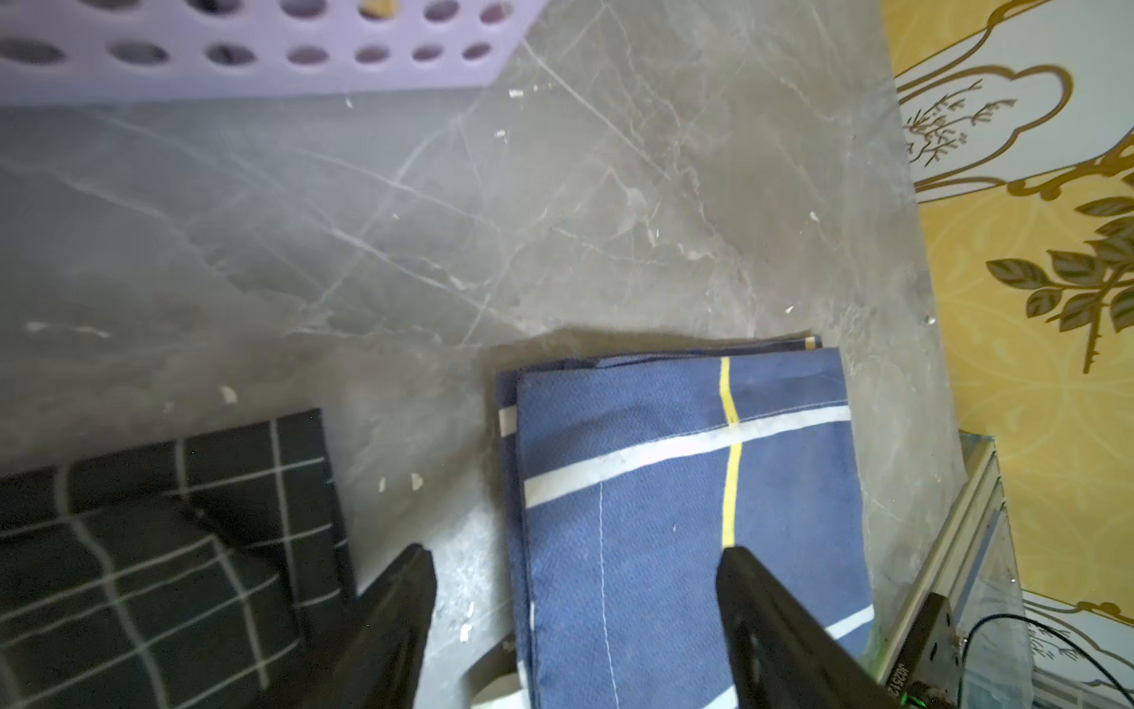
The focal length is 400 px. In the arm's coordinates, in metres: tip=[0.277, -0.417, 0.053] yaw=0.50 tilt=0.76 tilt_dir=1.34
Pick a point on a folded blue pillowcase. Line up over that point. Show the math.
Folded blue pillowcase: at (674, 478)
Where the gripper would land: (505, 518)
Gap right in the image ≈ 0.072 m
Gap up in the image ≈ 0.004 m
Image right, in the arm's axes = (cos(yaw), sin(yaw)) = (cos(0.50), sin(0.50)) = (0.878, 0.479)
Image up, in the arm's axes = (-sin(yaw), cos(yaw)) = (-0.479, 0.878)
Move = gap right × image right + gap up × image up = 0.072 × (0.878, 0.479) + 0.004 × (-0.479, 0.878) = (0.061, 0.038) m
Goal = tip + move = (0.277, -0.417) + (0.061, 0.038) = (0.338, -0.379) m
Distance to move = √(0.061² + 0.038²) = 0.072 m
Lined up to begin with (within 0.02 m)? 0.072 ≥ 0.02, so no
